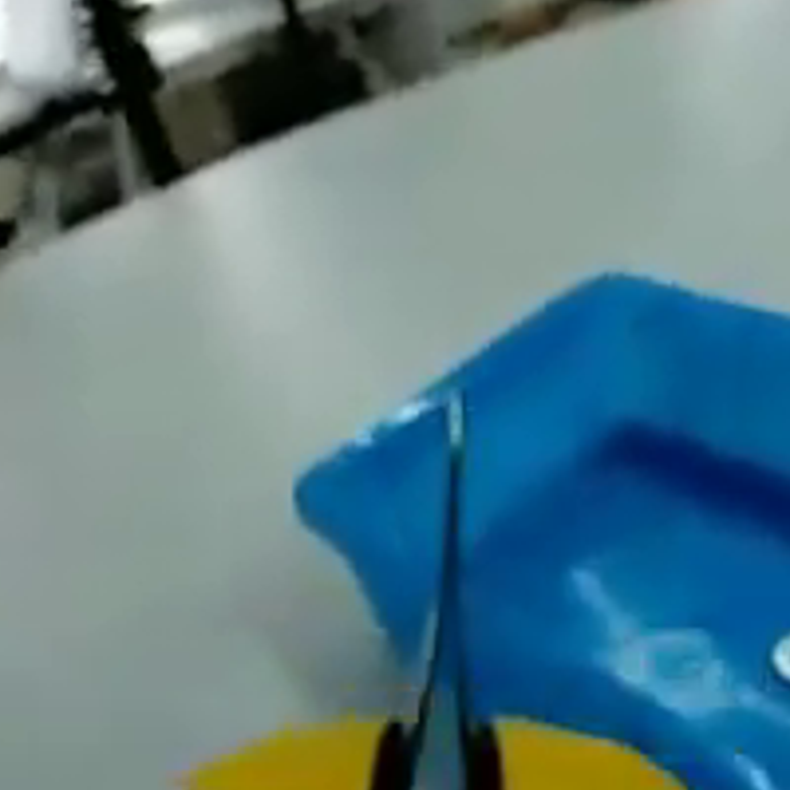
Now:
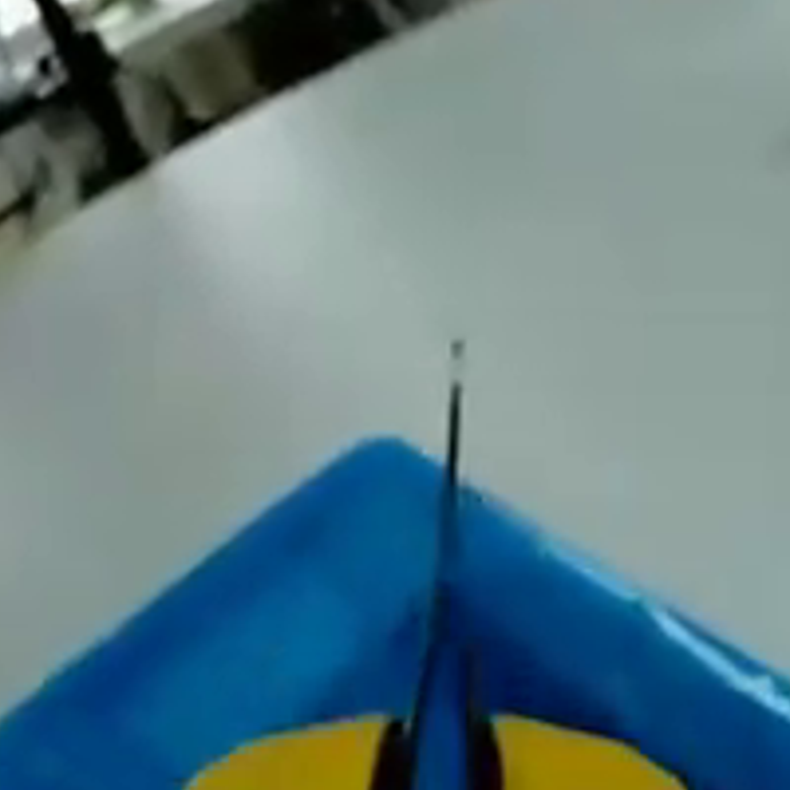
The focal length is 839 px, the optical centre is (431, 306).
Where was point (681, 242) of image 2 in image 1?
[745, 217]
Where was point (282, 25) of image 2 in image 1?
[271, 80]
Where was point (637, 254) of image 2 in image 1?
[711, 224]
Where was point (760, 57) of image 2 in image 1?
[781, 98]
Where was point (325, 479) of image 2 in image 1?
[562, 305]
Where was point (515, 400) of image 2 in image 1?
hidden
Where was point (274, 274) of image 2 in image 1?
[376, 241]
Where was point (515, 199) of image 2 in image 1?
[592, 190]
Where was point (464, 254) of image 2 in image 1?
[558, 225]
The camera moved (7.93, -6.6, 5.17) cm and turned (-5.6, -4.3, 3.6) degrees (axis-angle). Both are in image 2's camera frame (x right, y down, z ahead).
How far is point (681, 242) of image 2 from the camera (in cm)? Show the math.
In image 1: (745, 217)
Lens distortion: too large to triangulate
Depth by eye ≈ 31.6 cm
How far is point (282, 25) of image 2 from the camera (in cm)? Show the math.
In image 1: (271, 80)
Lens distortion: too large to triangulate
Depth by eye ≈ 237.1 cm
